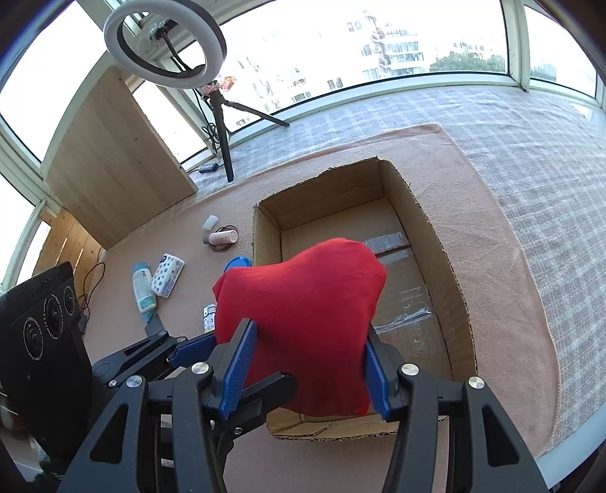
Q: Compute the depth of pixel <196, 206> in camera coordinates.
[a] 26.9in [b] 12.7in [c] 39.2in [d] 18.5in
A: d
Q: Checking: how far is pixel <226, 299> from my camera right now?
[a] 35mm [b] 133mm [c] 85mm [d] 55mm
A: b
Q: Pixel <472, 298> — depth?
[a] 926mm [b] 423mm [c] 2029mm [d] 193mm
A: d
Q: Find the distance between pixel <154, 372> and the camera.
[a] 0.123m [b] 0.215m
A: a
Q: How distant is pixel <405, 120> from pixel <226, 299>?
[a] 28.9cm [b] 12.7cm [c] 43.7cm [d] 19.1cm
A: c
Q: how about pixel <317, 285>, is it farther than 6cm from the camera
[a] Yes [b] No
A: a
